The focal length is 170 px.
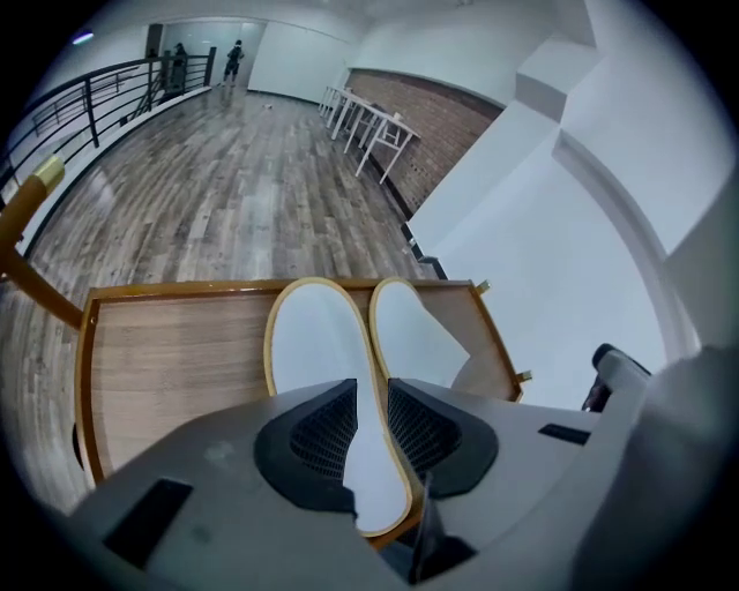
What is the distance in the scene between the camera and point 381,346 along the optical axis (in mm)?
192

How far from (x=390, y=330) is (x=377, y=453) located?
131 mm

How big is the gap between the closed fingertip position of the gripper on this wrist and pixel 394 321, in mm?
103

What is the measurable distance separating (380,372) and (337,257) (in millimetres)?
1022

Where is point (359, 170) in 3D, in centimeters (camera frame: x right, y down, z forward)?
(-15.9, -145.1, 178.0)

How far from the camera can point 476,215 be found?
1121mm

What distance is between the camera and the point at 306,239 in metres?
1.069

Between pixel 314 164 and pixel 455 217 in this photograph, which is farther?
pixel 314 164

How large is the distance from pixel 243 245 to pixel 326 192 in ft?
3.010

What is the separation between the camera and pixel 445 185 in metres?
1.223

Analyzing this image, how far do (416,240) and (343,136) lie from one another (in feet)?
8.755

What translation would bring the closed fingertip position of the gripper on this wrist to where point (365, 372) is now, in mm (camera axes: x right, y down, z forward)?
(-16, 27, 63)

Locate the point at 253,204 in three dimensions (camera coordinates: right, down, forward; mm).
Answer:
(-823, -619, 986)

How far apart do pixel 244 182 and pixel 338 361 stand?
159.1cm

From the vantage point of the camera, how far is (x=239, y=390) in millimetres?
119

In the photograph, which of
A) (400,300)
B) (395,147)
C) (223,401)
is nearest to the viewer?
(223,401)

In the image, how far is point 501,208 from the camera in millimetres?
1060

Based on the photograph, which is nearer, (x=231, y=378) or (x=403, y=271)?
(x=231, y=378)

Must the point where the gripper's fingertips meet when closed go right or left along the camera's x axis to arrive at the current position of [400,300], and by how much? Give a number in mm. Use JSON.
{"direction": "right", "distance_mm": 27}

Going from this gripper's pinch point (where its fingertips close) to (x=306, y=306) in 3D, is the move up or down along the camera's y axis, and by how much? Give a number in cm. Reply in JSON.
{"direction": "up", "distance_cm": 4.1}

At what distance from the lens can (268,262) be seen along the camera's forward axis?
34.28 inches

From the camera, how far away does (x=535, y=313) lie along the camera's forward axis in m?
0.939

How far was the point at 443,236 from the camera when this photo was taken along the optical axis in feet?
4.242

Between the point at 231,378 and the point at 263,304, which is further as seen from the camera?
the point at 263,304

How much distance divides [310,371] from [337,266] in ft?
3.242

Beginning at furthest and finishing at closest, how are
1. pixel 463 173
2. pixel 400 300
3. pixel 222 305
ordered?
1. pixel 463 173
2. pixel 400 300
3. pixel 222 305

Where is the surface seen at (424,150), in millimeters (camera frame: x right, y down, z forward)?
(553, -1568, 1541)
